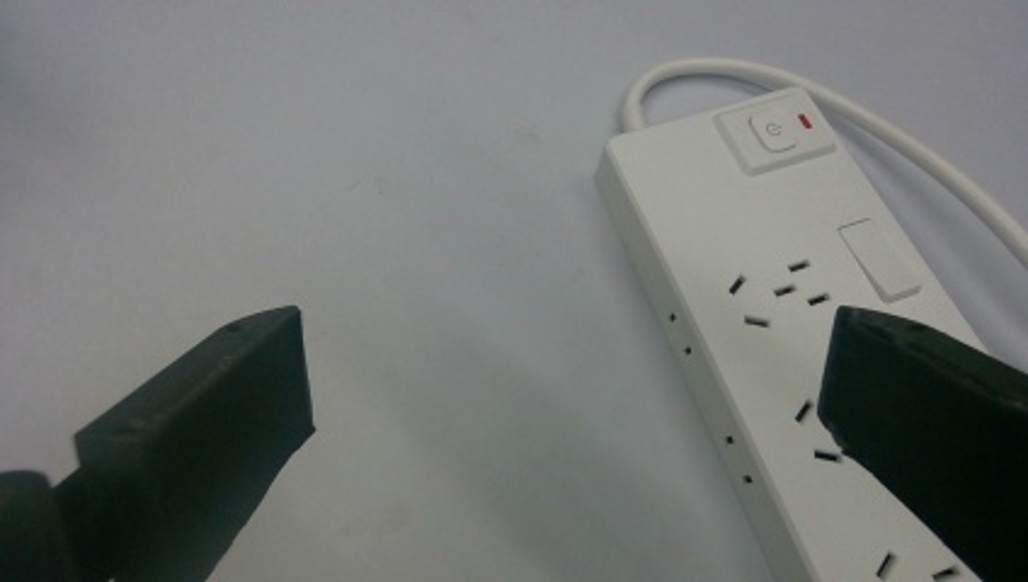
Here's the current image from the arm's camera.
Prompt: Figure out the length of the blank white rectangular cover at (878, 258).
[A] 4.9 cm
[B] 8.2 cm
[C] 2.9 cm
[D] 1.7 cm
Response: [C]

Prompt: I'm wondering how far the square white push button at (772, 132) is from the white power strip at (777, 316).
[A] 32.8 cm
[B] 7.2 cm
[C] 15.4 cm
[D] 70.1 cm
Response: [B]

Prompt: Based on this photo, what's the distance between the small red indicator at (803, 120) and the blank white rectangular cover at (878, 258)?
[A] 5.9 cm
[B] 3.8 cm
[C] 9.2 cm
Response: [A]

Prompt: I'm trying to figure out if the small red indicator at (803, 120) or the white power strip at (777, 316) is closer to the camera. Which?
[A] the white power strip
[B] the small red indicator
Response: [A]

